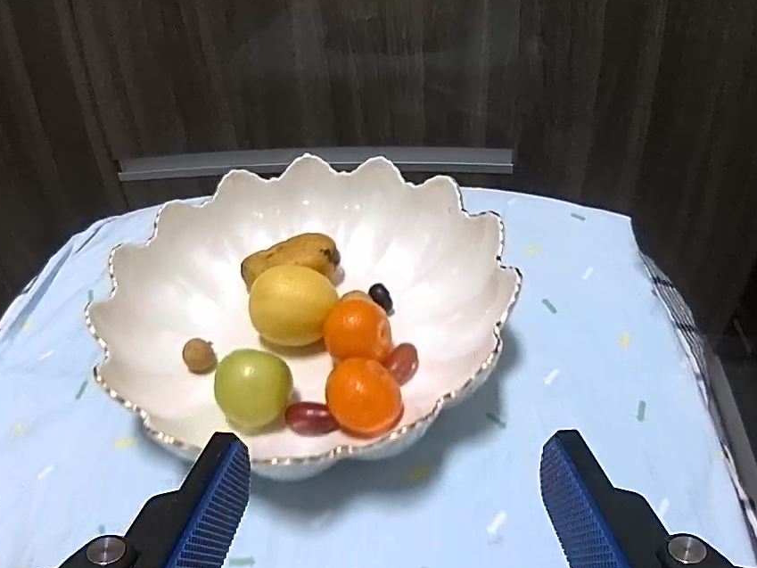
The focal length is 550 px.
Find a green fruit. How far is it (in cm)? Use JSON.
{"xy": [250, 382], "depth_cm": 30.3}
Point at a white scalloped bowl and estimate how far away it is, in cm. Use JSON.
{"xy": [413, 238], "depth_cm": 42.2}
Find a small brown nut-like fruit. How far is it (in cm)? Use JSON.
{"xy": [200, 358], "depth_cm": 35.1}
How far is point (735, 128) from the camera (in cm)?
62.1
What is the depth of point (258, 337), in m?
0.383
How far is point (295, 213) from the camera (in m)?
0.446
